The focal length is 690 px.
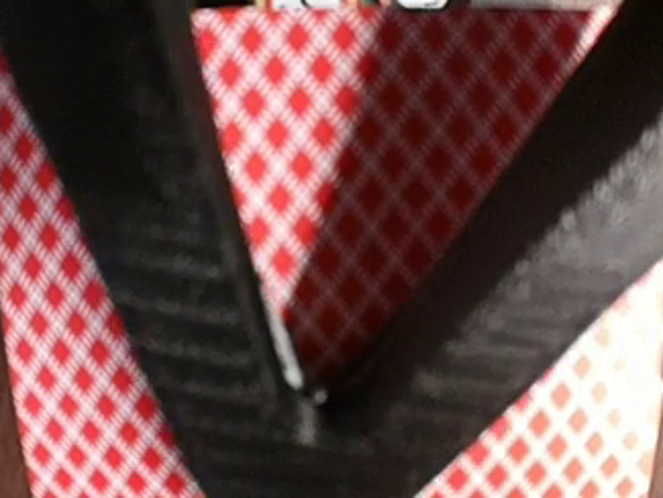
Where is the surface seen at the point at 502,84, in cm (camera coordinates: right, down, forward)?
(1.4, -1.3, 5.4)

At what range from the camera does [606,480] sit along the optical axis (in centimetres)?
6.1

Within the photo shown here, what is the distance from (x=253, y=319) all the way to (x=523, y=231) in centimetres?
2.0

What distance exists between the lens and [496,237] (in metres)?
0.05

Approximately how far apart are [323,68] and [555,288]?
0.03 meters

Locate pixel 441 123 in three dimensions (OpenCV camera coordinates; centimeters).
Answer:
(0.9, -1.0, 5.5)

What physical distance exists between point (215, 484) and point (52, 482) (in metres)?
0.02

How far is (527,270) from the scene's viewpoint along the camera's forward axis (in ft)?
0.15

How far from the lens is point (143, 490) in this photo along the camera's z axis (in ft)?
0.20

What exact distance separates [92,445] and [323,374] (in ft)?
0.08

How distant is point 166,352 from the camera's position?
1.97 inches

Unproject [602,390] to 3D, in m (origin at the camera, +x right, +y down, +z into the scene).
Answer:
(0.025, 0.013, 0.060)

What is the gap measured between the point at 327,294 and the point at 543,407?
0.074 ft

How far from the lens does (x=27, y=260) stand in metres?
0.06

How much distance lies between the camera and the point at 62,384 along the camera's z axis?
0.199 feet

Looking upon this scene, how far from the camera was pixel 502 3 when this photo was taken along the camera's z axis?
0.08 meters

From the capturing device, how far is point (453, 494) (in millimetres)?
62
